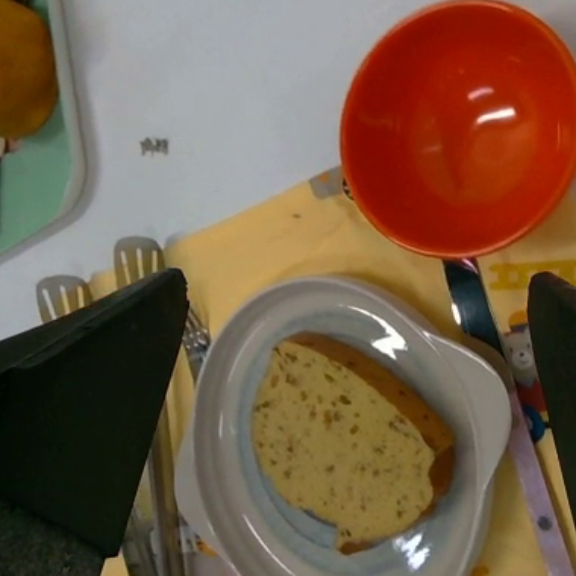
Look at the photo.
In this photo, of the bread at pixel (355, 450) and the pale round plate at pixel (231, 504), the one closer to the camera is the bread.
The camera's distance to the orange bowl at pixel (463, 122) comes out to 11.0 inches.
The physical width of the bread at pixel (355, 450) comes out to 4.3 inches.
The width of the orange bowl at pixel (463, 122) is 4.3 inches.
